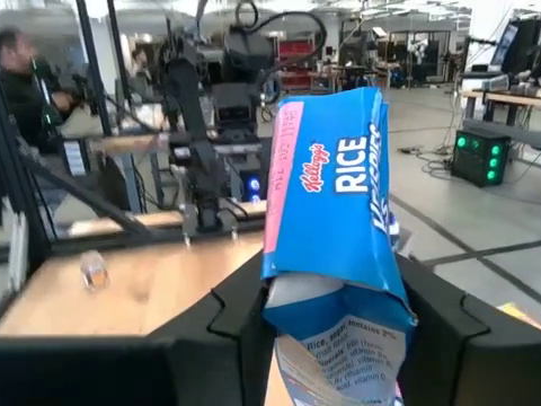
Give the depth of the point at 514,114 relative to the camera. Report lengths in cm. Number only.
329.5

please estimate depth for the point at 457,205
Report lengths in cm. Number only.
298.8

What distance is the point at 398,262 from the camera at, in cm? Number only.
8.9

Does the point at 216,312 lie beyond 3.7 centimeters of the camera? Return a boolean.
True

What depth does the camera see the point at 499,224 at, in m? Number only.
2.620

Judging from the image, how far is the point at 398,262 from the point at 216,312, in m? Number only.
0.047

